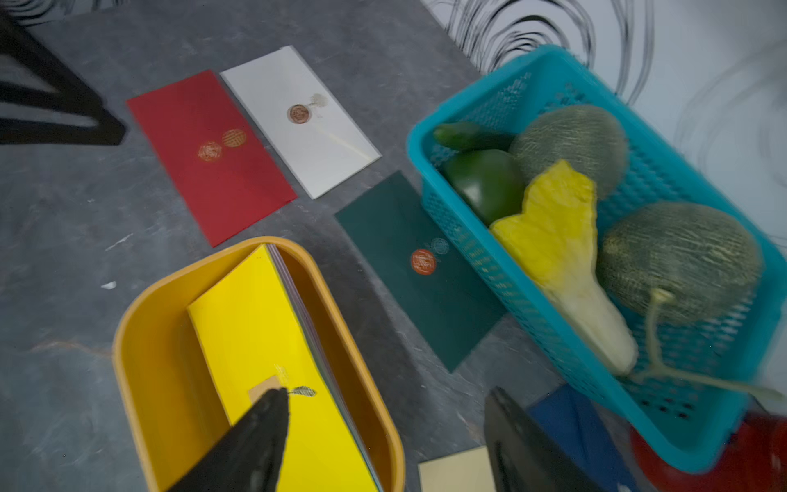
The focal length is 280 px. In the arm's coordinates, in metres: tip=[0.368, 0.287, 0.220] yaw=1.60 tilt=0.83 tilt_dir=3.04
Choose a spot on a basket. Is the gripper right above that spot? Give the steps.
Basket: at (684, 417)
Where the gripper would land: (356, 370)
Gap right in the image: about 0.279 m
Gap up in the image: about -0.029 m
Image right, in the arm's axes = (cos(yaw), sin(yaw)) = (cos(1.60), sin(1.60)) = (-0.029, 1.000)
Image up, in the arm's axes = (-sin(yaw), cos(yaw)) = (-1.000, -0.029)
Move = gap right * image right + gap up * image up = 0.279 * (-0.029, 1.000) + (-0.029) * (-1.000, -0.029) = (0.021, 0.280) m
Goal = tip + move = (0.368, 0.287) + (0.021, 0.280) = (0.389, 0.567) m
Length of the move = sqrt(0.021^2 + 0.280^2) = 0.281 m
Lined up (within 0.02 m)? 0.281 >= 0.02, so no
